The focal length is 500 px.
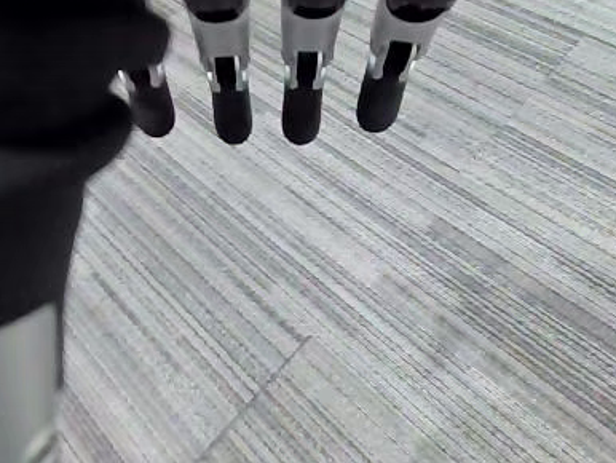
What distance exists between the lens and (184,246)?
2.178 ft

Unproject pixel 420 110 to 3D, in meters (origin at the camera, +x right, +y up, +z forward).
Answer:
(0.153, 0.165, 0.690)

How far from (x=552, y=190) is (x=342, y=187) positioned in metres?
0.25

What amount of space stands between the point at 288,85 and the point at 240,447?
46.9 cm

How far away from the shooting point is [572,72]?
679 millimetres

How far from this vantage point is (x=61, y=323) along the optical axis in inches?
3.13

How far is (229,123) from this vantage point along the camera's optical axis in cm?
19.9

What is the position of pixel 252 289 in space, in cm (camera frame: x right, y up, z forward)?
(-6.9, -7.3, 62.0)

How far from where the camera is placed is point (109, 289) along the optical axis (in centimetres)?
65.6

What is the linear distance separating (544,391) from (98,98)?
559 mm

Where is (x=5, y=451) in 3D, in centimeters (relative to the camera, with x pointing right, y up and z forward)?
(-5.5, -4.0, 8.9)

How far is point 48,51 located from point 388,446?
538 mm

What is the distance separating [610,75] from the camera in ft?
2.19

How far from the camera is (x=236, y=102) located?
7.38 inches

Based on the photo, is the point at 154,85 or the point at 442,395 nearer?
the point at 154,85

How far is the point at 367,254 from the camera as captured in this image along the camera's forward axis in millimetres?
613

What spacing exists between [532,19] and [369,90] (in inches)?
27.01

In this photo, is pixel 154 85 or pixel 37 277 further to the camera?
pixel 154 85

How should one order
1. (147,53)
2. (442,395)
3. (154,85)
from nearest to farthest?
1. (147,53)
2. (154,85)
3. (442,395)

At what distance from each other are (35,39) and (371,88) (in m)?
0.13

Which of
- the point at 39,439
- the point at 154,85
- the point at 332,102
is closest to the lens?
the point at 39,439

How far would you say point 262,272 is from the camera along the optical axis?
628 mm

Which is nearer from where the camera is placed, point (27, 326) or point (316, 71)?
point (27, 326)
